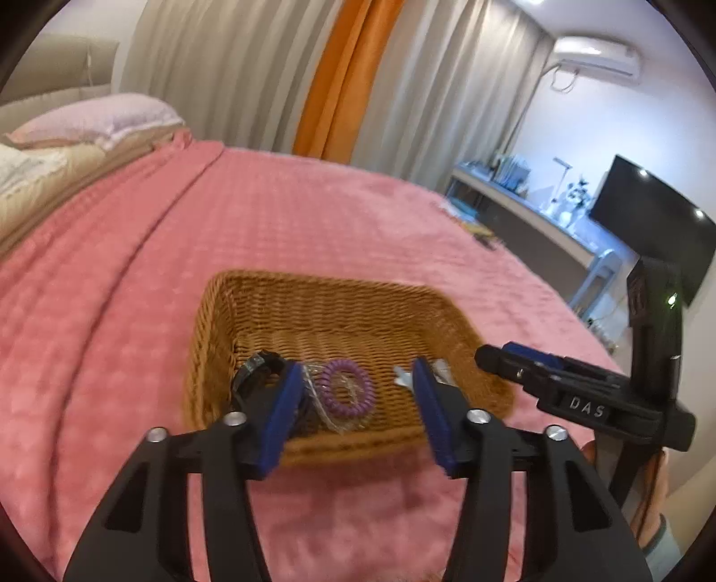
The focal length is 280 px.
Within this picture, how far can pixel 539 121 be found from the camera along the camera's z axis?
1.65 meters

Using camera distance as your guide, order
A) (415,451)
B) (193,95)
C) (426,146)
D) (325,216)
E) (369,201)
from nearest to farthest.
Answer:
(415,451) → (325,216) → (369,201) → (193,95) → (426,146)

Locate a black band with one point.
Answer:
[257, 365]

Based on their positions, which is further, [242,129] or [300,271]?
[242,129]

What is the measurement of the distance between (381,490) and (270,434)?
0.17 meters

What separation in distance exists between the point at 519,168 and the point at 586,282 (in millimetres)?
1239

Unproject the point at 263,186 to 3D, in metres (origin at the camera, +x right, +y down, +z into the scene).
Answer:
(-0.255, -0.298, 0.678)

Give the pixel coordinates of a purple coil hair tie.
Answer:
[348,387]

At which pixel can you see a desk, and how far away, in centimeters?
[537,215], 130.8 centimeters

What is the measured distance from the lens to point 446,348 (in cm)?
32.2

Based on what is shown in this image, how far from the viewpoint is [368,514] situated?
0.17 meters

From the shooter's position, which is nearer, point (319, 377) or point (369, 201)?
point (319, 377)

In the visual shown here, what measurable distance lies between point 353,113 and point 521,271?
1.52 metres

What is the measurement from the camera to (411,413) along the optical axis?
251 millimetres

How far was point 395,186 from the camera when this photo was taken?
1.17 m

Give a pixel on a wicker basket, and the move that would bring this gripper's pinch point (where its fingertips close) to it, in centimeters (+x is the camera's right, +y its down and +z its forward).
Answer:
(313, 300), offset (-4.7, -3.1, 16.5)

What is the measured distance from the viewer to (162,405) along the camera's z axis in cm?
17.9

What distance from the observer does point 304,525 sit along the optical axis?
0.477 ft

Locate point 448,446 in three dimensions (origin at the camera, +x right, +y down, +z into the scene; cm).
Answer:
(2.8, 4.6, 7.2)

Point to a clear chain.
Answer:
(320, 399)

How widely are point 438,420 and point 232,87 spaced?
1.94 metres

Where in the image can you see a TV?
(649, 224)

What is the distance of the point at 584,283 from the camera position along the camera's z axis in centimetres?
109.0
